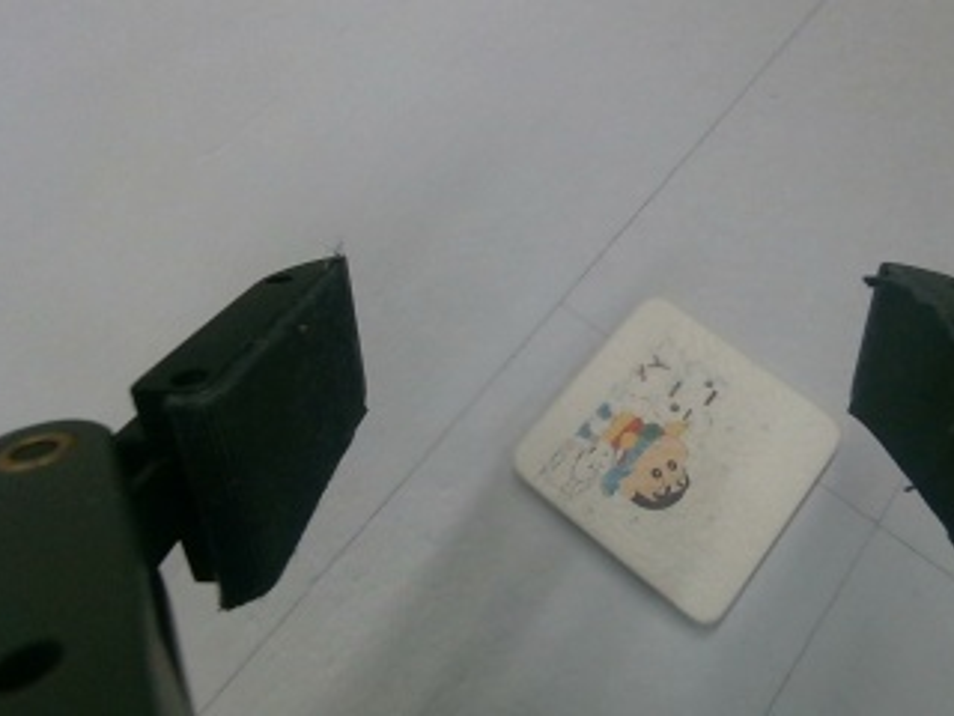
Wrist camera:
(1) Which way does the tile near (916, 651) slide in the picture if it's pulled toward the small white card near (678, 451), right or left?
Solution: left
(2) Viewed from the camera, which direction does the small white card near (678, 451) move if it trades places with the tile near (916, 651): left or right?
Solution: right
